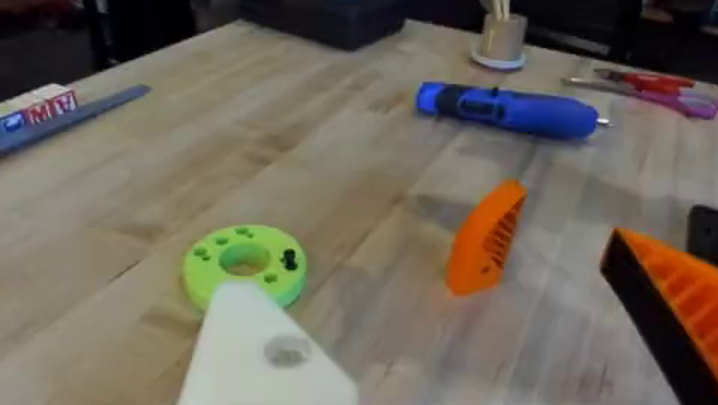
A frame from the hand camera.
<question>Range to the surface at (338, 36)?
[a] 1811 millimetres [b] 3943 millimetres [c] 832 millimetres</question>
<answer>c</answer>
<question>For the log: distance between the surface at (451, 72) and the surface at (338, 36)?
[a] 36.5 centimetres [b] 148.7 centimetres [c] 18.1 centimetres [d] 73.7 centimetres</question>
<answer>c</answer>
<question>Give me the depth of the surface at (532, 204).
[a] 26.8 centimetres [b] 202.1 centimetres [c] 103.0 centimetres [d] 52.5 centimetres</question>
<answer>d</answer>
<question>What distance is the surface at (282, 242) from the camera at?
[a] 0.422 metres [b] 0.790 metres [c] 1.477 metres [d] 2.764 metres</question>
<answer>a</answer>
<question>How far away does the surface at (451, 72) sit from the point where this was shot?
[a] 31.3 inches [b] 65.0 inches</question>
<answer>a</answer>
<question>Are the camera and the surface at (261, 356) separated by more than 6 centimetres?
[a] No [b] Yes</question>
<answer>b</answer>
